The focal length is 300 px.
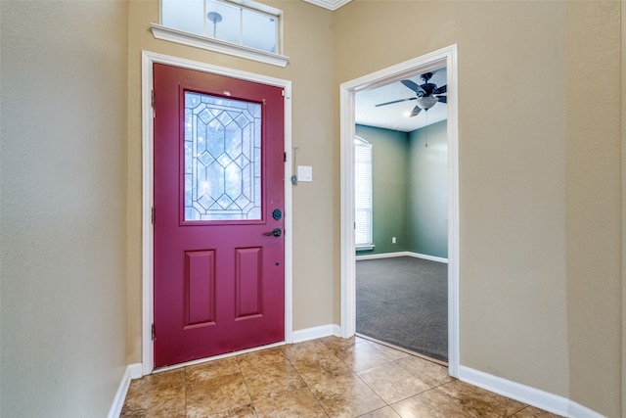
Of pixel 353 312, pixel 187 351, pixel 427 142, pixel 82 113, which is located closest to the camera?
pixel 82 113

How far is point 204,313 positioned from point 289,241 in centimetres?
81

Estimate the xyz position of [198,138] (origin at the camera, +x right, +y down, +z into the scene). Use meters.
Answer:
(-0.81, -0.50, 2.15)

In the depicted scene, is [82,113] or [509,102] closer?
[82,113]

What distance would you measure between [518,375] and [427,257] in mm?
4822

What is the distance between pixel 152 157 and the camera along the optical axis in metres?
2.00

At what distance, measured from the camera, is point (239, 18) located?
7.68ft

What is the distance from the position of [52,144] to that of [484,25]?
221 centimetres

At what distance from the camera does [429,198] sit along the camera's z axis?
20.7 ft

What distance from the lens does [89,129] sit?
1.19 metres

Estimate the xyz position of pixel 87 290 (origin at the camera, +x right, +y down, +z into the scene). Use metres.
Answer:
(-0.85, 0.30, 1.14)

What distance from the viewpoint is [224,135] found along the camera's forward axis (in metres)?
2.23

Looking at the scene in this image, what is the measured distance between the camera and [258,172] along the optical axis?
7.70 feet

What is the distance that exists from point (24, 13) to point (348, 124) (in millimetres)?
2117

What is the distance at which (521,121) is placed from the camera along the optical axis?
1713 millimetres

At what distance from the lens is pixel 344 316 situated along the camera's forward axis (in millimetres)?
2564

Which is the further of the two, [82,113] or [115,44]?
[115,44]

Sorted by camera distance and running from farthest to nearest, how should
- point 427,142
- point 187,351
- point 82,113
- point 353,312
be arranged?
point 427,142 > point 353,312 > point 187,351 > point 82,113

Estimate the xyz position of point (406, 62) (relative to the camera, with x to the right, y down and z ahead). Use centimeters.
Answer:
(67, -105, 218)

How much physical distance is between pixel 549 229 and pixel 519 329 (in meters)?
0.59

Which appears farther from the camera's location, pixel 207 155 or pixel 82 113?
pixel 207 155

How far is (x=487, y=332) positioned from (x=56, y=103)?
7.53 ft

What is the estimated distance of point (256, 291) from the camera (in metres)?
2.35
